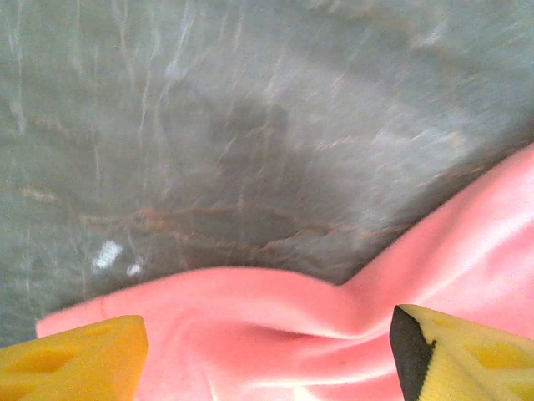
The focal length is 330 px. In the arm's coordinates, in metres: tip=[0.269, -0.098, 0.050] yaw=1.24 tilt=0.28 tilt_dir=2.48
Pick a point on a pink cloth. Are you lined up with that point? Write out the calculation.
Pink cloth: at (238, 334)
Going straight down, the gripper lands at: (259, 272)
Offset right in the image ≈ -0.009 m
Offset up in the image ≈ -0.026 m
Image right, in the arm's axes = (cos(yaw), sin(yaw)) = (cos(1.24), sin(1.24)) = (0.325, 0.946)
Image up, in the arm's axes = (-sin(yaw), cos(yaw)) = (-0.946, 0.325)
Move = offset right × image right + offset up × image up = -0.009 × (0.325, 0.946) + (-0.026) × (-0.946, 0.325) = (0.022, -0.017) m
Goal = tip + move = (0.269, -0.098) + (0.022, -0.017) = (0.291, -0.115) m
Distance to move = √(0.022² + (-0.017)²) = 0.028 m
Lined up (within 0.02 m)? 0.028 ≥ 0.02, so no
